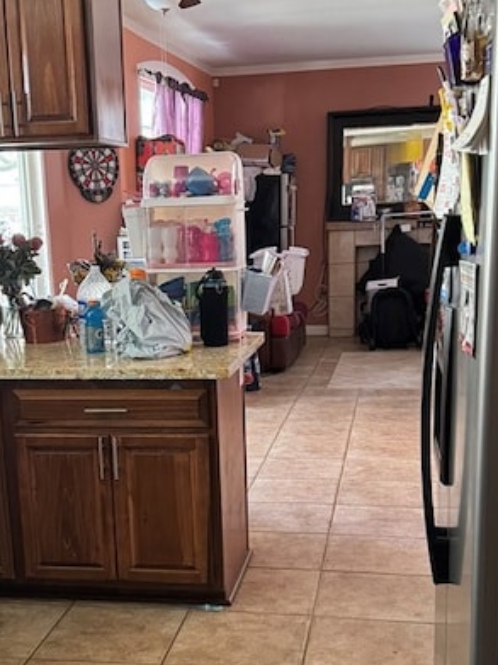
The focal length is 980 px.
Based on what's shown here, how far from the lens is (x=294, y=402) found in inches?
265

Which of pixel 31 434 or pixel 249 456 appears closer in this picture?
pixel 31 434

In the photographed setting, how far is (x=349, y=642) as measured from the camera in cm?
313

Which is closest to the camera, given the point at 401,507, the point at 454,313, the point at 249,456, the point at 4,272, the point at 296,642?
the point at 454,313

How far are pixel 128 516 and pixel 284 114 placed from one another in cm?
697

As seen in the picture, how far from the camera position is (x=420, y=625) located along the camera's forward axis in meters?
3.24

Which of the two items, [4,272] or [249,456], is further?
[249,456]

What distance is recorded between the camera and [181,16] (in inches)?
271

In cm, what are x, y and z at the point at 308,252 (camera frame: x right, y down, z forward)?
(55, -74, 944)

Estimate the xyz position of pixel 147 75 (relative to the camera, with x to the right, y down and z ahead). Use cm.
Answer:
(-74, -182, 721)

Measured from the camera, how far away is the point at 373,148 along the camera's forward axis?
968 centimetres

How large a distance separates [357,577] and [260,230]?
19.9 ft

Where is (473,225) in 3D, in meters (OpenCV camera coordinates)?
(0.37, -0.17, 1.67)

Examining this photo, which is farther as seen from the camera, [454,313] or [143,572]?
[143,572]

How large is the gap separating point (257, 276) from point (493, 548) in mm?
5732

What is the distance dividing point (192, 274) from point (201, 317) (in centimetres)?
32

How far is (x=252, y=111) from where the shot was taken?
32.0 feet

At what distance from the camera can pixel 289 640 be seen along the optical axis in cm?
314

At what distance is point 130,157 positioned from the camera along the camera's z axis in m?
7.06

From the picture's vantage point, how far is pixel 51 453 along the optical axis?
3.35m

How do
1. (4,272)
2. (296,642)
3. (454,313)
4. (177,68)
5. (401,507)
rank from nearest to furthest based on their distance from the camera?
1. (454,313)
2. (296,642)
3. (4,272)
4. (401,507)
5. (177,68)

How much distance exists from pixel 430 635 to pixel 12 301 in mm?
2004

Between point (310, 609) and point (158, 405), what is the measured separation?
90cm
